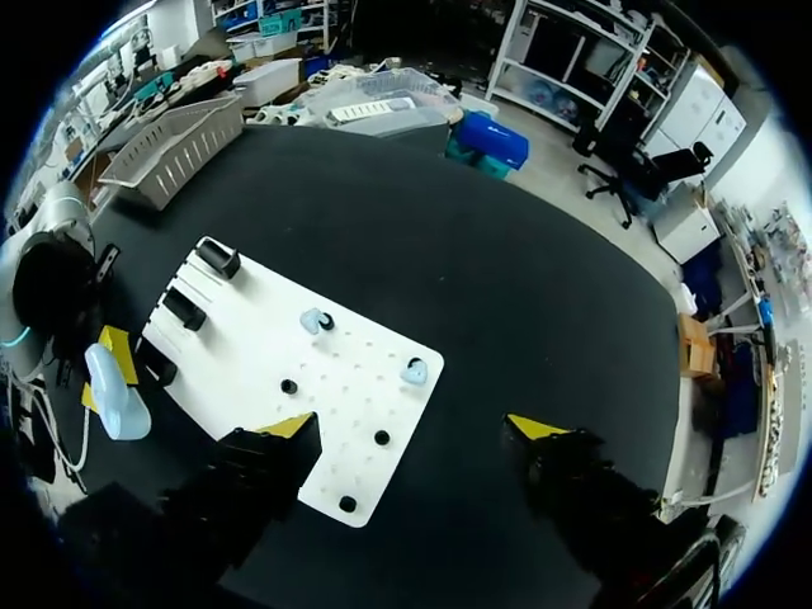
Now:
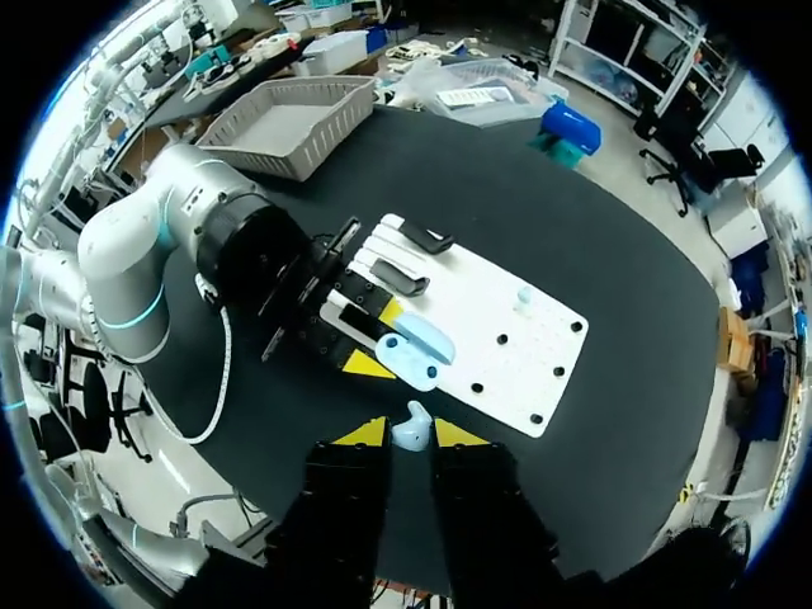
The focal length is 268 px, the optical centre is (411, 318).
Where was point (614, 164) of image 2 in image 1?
[551, 183]
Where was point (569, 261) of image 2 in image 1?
[418, 271]
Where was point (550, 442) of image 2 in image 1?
[386, 530]
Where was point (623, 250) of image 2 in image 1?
[519, 249]
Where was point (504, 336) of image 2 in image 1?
[290, 383]
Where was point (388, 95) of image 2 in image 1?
[292, 119]
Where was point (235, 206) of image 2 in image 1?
moved
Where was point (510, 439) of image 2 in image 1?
[322, 522]
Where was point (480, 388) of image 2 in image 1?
hidden
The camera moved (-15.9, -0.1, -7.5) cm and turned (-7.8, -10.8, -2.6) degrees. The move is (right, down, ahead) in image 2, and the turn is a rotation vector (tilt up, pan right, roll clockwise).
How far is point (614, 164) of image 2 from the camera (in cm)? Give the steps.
In image 1: (551, 183)
Lens distortion: too large to triangulate
Estimated depth: about 128.6 cm
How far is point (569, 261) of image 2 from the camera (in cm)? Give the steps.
In image 1: (418, 271)
Lens distortion: too large to triangulate
Estimated depth: about 31.4 cm
